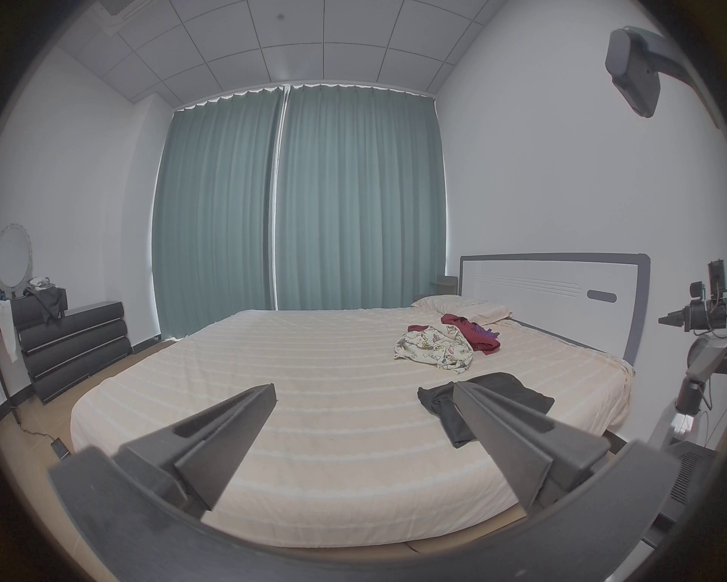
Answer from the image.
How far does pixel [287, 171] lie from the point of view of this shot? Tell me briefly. Seen from the camera, pixel [287, 171] lies at a depth of 1684 millimeters.
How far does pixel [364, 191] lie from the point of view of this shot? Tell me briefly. Seen from the camera, pixel [364, 191] lies at a depth of 1821 millimeters.
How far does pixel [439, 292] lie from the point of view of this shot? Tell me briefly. Seen from the camera, pixel [439, 292] lies at a depth of 2001 millimeters.
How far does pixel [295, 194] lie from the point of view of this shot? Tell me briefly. Seen from the camera, pixel [295, 194] lies at a depth of 1731 millimeters.
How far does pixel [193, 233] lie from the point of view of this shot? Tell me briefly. Seen from the camera, pixel [193, 233] lies at a depth of 1600 millimeters.
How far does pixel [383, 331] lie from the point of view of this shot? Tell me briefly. Seen from the camera, pixel [383, 331] lies at a depth of 1089 millimeters.
